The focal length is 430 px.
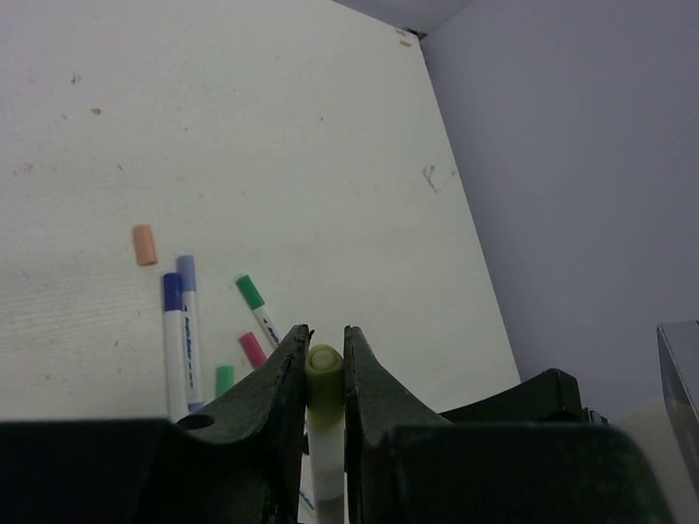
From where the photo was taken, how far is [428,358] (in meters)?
0.54

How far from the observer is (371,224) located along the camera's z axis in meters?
0.53

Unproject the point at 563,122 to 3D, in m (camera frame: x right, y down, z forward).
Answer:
(0.314, -0.217, 0.641)

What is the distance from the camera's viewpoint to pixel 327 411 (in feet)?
0.43

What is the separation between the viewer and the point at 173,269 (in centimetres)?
34.4

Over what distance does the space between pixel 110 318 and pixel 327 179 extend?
273mm

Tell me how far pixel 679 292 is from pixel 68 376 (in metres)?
0.69

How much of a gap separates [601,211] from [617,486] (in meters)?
0.69

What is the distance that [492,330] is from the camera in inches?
25.93

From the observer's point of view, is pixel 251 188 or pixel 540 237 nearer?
pixel 251 188

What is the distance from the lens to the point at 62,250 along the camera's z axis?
29.4cm

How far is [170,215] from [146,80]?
12.4cm

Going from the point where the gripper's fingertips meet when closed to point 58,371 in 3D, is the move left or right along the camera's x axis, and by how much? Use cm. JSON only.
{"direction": "left", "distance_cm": 18.6}

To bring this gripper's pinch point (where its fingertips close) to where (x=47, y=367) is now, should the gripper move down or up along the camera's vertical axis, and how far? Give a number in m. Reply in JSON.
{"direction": "down", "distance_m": 0.042}

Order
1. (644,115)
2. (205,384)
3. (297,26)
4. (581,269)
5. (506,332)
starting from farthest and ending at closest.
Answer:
(506,332) > (581,269) > (644,115) > (297,26) > (205,384)

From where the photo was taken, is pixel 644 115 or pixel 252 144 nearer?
pixel 252 144

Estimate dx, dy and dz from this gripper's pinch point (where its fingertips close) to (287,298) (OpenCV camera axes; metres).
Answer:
(-0.058, 0.008, 0.265)

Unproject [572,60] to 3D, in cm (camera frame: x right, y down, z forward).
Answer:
(32.0, -30.3, 62.2)

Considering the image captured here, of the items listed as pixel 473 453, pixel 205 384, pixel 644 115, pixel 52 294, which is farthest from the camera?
pixel 644 115

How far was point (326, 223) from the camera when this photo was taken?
0.47m

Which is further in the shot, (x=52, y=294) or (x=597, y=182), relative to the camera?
(x=597, y=182)

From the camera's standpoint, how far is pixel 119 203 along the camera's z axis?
0.33 meters

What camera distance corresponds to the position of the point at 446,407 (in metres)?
0.54

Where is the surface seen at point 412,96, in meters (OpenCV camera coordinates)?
(0.088, -0.265, 0.667)

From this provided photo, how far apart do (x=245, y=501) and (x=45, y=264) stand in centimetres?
30.4

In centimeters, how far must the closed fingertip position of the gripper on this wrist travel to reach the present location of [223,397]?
6.3

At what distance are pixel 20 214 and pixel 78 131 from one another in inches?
3.09
